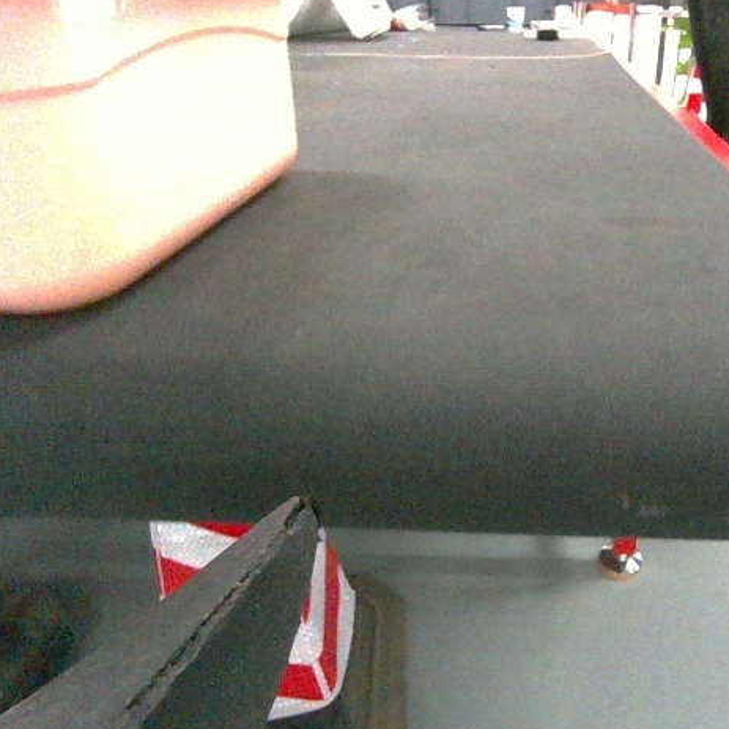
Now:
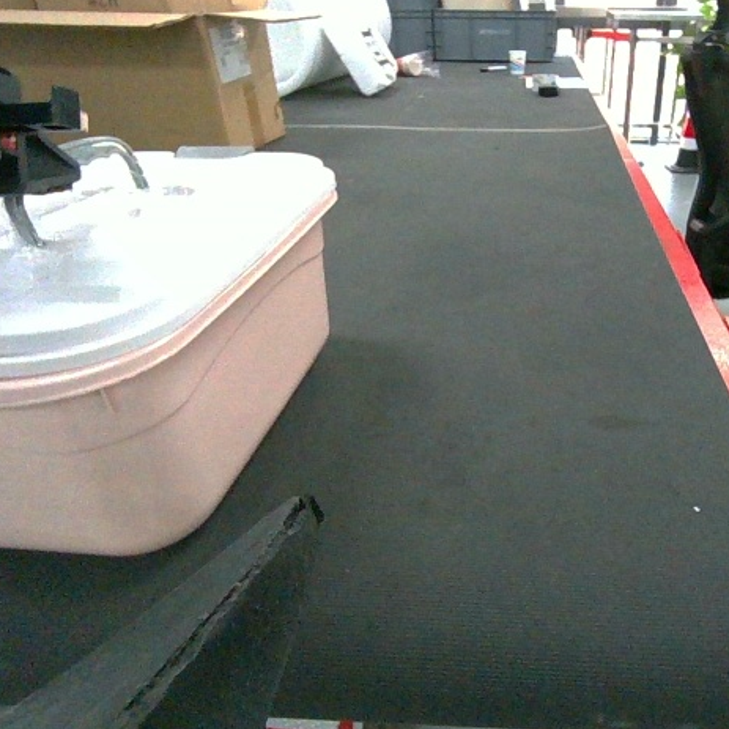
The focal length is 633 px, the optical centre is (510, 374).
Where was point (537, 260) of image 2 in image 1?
[538, 127]
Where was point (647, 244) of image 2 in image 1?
[659, 119]
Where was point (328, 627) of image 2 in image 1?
[268, 383]
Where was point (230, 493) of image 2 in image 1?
[159, 269]
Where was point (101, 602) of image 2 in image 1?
out of view
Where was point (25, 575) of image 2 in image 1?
out of view
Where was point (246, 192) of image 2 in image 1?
out of view
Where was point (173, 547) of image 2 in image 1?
[78, 310]
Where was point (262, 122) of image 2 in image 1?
hidden
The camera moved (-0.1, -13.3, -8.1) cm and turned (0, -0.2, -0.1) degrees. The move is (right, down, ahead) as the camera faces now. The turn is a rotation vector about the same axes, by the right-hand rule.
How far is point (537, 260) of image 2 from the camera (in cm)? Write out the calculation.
Match in image 1: (538, 127)
Lens distortion: small
Corrected for the turn = (538, 127) rotated by (0, 0.2, 0.1) degrees = (541, 127)
Parallax in y = 127 - 260 = -133 px
Pixels from centre = 127 - 374 = -247 px
Depth = (focal length * move down - pixels from centre * move ahead) / parallax = (633 * (-13.3) - (-247) * (-8.1)) / (-133) = (-8418.9 - 2000.7) / (-133) = -10419.6 / (-133) = 78.3 cm
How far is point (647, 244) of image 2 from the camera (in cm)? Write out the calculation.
Match in image 1: (659, 119)
Lens distortion: small
Corrected for the turn = (659, 119) rotated by (0, 0.2, 0.1) degrees = (662, 119)
Parallax in y = 119 - 244 = -125 px
Pixels from centre = 119 - 374 = -255 px
Depth = (focal length * move down - pixels from centre * move ahead) / parallax = (633 * (-13.3) - (-255) * (-8.1)) / (-125) = (-8418.9 - 2065.5) / (-125) = -10484.4 / (-125) = 83.9 cm
